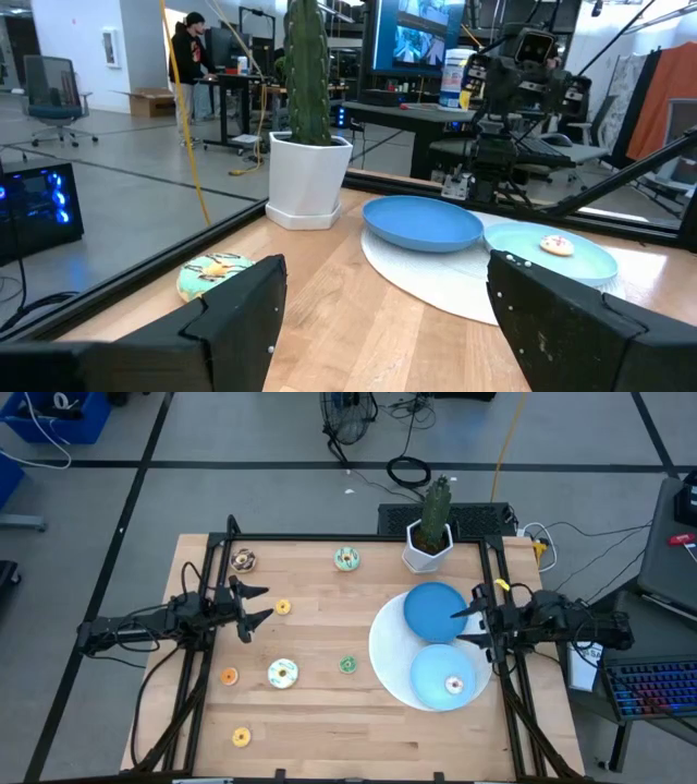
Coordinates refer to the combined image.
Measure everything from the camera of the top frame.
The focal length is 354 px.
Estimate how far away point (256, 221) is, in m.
0.591
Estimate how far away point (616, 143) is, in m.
3.954
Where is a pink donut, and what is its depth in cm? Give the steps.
Pixel: (558, 245)
Edges: (539, 246), (573, 246)
Span in the image = 573 − 539 = 34 px
Actual span ≈ 5.4 cm
Depth = focal length × actual span ÷ span in the image = 354 × 5.4 ÷ 34 = 56.2 cm
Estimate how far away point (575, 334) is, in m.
0.069
